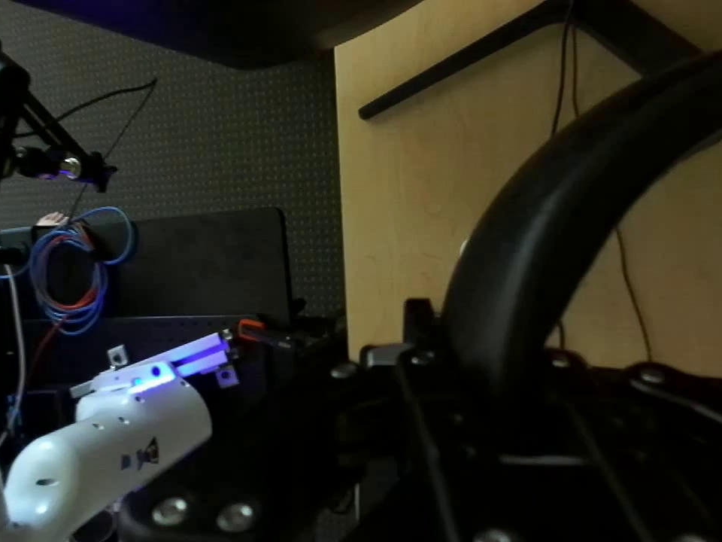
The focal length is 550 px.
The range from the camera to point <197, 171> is 164.1 cm.
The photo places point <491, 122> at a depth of 66.7 cm.
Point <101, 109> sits 173.5 cm from the camera.
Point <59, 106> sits 178.2 cm from the camera.
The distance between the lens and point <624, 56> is 60.7 cm.
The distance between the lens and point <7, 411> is 97.1 cm.
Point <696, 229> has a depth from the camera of 60.3 cm.
